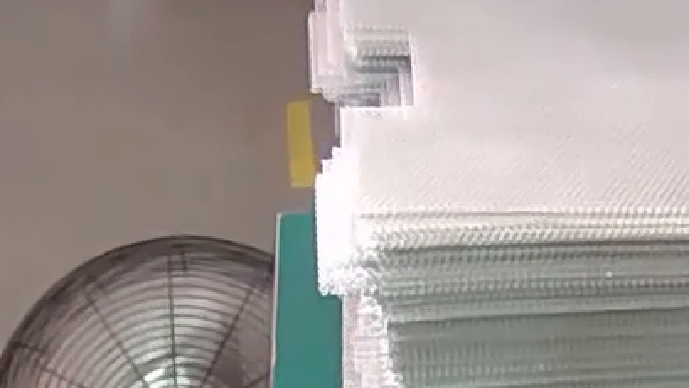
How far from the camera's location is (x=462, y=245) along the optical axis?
0.466m

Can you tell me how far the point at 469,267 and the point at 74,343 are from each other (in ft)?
2.547

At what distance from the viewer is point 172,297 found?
45.80 inches

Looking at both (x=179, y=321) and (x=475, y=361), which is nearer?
(x=475, y=361)

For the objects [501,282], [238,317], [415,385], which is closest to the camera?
[501,282]

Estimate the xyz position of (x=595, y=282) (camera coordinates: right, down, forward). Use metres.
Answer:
(0.125, 0.044, 0.479)

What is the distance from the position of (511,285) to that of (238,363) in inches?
27.74

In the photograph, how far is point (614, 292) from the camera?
1.583 ft

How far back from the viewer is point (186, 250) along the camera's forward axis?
1.181 metres

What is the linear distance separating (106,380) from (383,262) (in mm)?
729

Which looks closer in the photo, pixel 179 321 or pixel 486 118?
pixel 486 118

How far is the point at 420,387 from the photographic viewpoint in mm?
529

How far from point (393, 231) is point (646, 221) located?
4.84 inches

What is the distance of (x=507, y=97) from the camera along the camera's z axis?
21.71 inches

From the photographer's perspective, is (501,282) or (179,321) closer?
(501,282)

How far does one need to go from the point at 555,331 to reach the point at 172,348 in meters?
0.719

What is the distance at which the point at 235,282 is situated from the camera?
115.2 cm

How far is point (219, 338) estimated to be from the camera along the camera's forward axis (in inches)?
45.09

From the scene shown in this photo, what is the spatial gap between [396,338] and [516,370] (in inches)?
2.77

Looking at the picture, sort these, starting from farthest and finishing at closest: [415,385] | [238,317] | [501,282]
1. [238,317]
2. [415,385]
3. [501,282]

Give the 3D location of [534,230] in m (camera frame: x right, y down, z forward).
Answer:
(0.092, 0.017, 0.465)

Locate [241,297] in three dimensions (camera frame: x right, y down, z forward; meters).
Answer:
(-0.120, 0.122, 1.145)

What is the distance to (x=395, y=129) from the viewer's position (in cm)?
53.0
